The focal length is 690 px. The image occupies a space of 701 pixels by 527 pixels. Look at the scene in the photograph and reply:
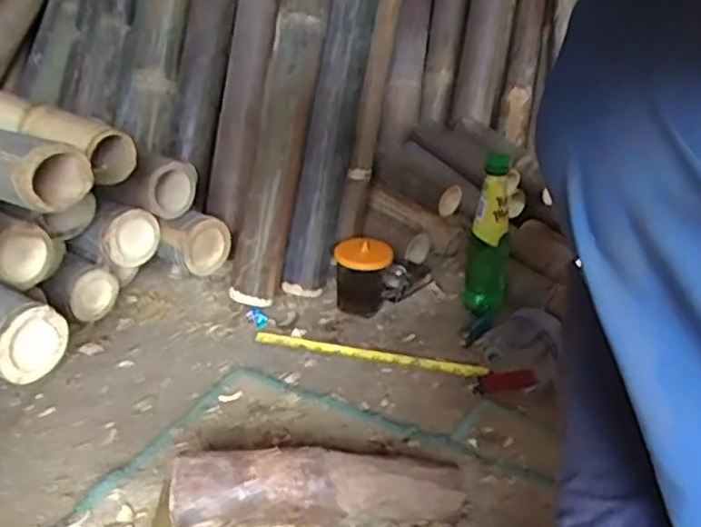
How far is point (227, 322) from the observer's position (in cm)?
91.2

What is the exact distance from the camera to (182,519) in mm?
573

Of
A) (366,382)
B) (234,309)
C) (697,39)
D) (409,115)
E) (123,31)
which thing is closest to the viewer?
(697,39)

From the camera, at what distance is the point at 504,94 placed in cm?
126.2

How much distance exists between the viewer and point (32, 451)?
0.686 m

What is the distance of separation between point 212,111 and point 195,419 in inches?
18.49

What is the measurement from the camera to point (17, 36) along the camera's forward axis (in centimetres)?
170.7

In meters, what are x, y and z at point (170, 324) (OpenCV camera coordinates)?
(-0.235, 0.080, 0.903)

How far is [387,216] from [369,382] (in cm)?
33.8

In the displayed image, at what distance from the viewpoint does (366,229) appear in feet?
3.499

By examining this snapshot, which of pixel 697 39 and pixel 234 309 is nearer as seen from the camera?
pixel 697 39

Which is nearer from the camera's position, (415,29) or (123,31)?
(123,31)

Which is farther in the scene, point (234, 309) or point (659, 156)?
point (234, 309)

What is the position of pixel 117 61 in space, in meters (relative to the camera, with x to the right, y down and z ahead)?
(-0.386, -0.335, 1.149)

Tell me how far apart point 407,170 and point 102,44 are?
1.837 ft

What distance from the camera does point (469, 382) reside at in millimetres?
814

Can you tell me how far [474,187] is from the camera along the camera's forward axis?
3.737ft

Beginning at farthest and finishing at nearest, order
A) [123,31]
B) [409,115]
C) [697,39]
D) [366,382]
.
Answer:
1. [409,115]
2. [123,31]
3. [366,382]
4. [697,39]

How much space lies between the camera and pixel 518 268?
95.3 centimetres

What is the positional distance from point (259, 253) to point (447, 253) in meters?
0.313

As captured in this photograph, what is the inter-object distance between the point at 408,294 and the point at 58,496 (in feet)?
1.701

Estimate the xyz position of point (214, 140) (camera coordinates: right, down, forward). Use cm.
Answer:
(-19.9, -18.0, 101.6)

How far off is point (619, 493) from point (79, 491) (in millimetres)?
512
